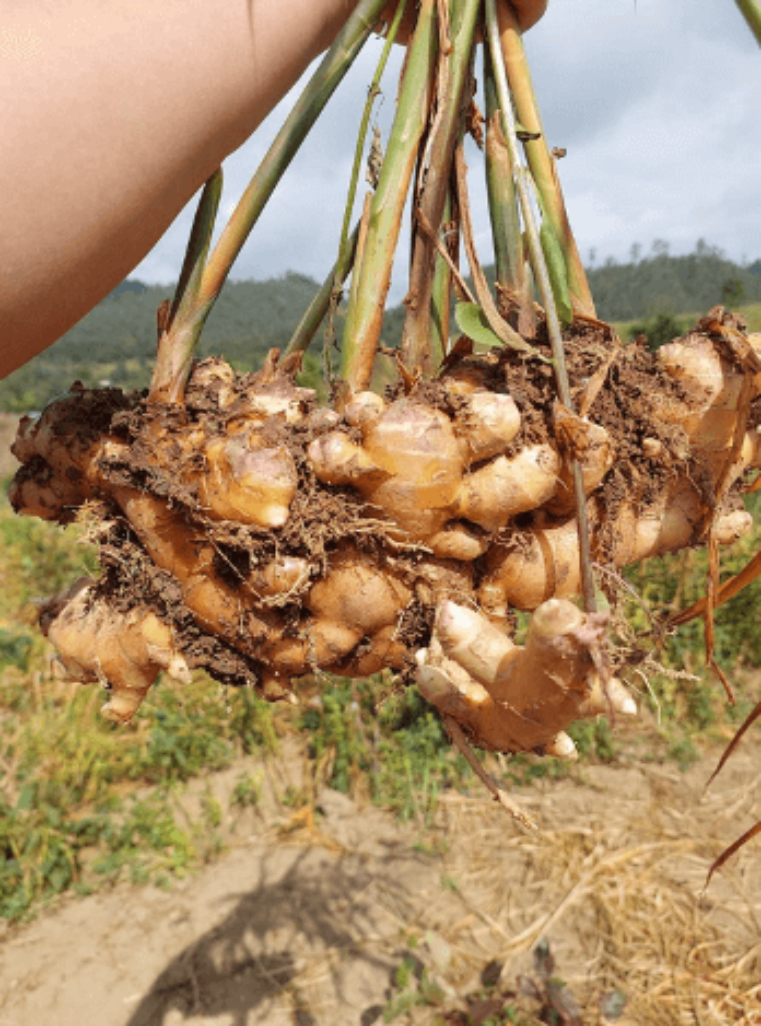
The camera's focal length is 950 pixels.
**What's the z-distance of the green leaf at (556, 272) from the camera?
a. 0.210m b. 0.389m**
b

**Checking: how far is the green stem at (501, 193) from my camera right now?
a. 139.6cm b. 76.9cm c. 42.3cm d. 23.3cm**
c

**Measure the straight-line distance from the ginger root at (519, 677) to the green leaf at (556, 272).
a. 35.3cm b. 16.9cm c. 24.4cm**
b

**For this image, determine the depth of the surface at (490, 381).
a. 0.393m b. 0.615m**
a

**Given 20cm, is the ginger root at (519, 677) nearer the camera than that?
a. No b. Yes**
a

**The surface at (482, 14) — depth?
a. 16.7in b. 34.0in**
a

